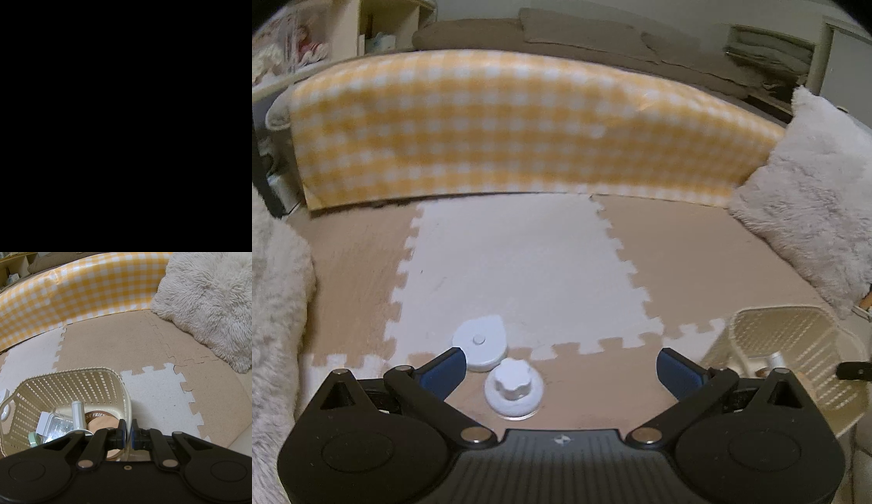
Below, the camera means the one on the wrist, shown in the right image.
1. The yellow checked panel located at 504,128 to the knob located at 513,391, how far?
13.3 inches.
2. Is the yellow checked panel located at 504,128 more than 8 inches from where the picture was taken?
Yes.
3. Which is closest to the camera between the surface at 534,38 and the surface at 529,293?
The surface at 529,293.
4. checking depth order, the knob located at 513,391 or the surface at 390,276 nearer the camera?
The knob located at 513,391.
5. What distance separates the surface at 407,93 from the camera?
11.1 inches.
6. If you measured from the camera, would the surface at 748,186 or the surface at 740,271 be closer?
The surface at 740,271.
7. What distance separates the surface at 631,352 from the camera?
11.0 inches.
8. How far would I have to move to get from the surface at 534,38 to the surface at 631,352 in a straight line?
56.3 inches.
